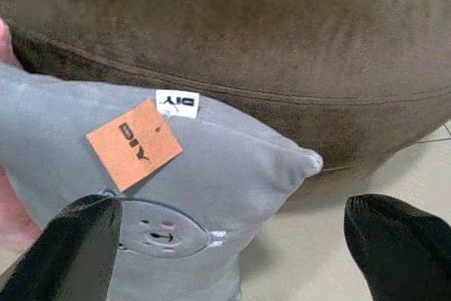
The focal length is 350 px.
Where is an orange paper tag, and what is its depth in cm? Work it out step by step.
Location: (136, 142)
Opposite edges: (103, 164), (167, 124)
Apparent size = sqrt((167 - 103)**2 + (164 - 124)**2) = 75 px
Actual size ~ 4.6 cm
Depth = focal length * actual size / apparent size = 350 * 4.6 / 75 = 21.5 cm
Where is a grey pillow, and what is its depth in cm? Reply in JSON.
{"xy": [191, 215], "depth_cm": 24.2}
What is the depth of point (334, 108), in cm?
30.0
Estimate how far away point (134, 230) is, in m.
0.270
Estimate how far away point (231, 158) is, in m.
0.213
